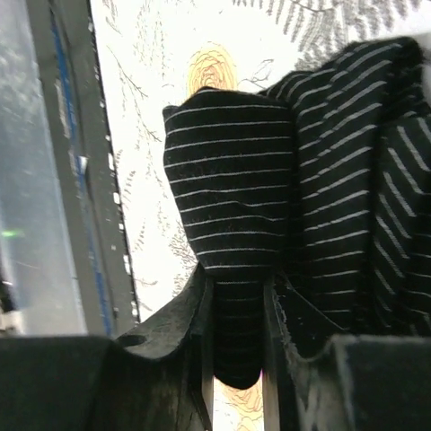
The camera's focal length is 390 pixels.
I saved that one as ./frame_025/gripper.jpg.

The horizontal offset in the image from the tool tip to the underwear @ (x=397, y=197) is 4 centimeters right.
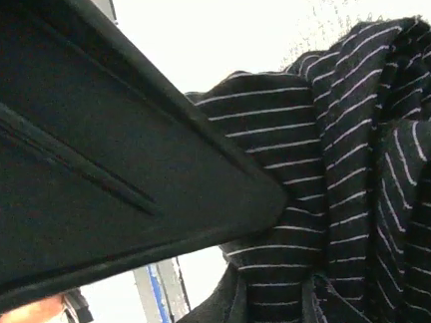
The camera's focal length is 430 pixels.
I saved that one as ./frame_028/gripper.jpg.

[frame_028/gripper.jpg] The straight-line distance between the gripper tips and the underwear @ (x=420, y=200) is 6 centimeters.
